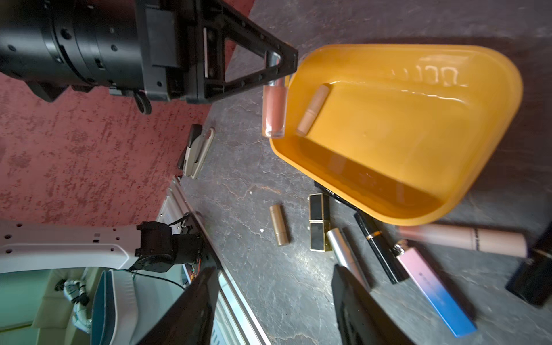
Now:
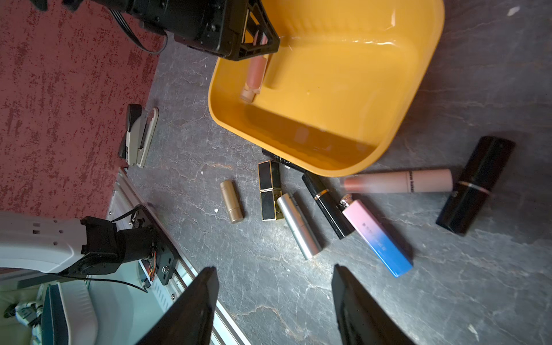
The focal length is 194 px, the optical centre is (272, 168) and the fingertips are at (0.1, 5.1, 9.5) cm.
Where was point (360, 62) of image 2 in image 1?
[421, 113]
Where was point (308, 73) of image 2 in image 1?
[364, 117]
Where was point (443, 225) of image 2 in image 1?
[513, 291]
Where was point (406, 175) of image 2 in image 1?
[471, 232]
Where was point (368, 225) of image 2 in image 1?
[426, 276]
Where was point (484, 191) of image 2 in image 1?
out of view
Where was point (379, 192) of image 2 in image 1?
[438, 243]
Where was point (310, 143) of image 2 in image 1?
[363, 183]
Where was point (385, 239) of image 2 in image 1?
[445, 293]
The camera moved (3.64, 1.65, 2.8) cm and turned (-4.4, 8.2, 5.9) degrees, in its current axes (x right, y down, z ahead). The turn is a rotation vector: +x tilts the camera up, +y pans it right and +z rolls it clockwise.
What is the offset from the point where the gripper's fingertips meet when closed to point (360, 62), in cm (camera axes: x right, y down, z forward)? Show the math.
In image 1: (421, 113)
Lens distortion: small, but non-square pixels can throw off triangulation
Depth ~ 22.4 cm
Right of the camera ~ 10.2 cm
Down from the camera ~ -11.5 cm
Offset = (right, down, depth) - fingertips = (10.2, -11.5, 22.4) - (0.1, 5.1, 9.5) = (10.1, -16.6, 12.9) cm
If I closed now, would that point be between the fingertips? no
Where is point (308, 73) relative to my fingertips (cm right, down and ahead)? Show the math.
In image 1: (364, 117)
Lens distortion: small, but non-square pixels can throw off triangulation
Depth ~ 26.1 cm
Right of the camera ~ 4.9 cm
Down from the camera ~ -11.9 cm
Offset = (right, down, depth) - fingertips = (4.9, -11.9, 26.1) - (0.1, 5.1, 9.5) = (4.8, -17.0, 16.6) cm
If I closed now, would that point be between the fingertips? no
